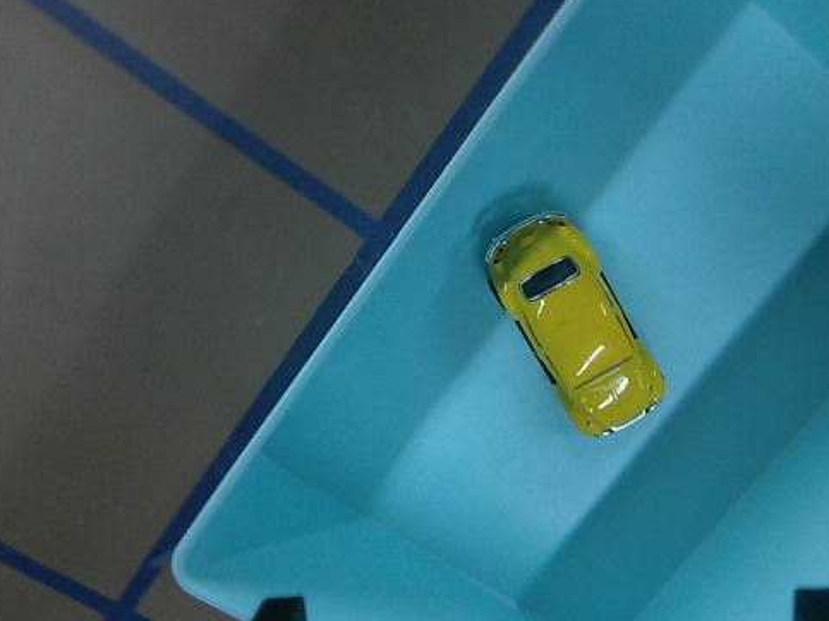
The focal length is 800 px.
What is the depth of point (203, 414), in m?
0.397
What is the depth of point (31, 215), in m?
0.366
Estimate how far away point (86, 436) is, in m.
0.396
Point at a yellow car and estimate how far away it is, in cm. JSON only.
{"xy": [548, 282], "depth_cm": 35.5}
